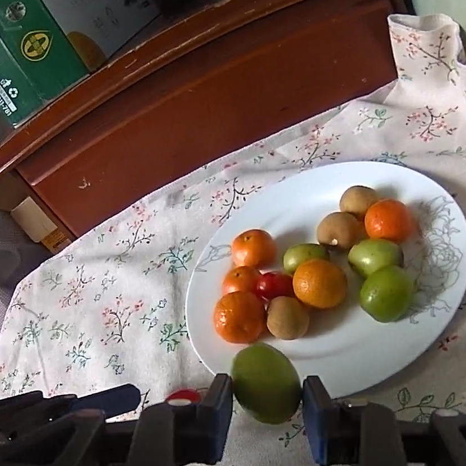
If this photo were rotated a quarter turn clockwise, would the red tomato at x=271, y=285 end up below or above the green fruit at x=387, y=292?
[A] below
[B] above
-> B
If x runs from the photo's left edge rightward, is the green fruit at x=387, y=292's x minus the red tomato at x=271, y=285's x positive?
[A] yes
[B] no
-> A
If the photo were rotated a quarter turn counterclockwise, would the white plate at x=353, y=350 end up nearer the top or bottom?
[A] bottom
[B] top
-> B
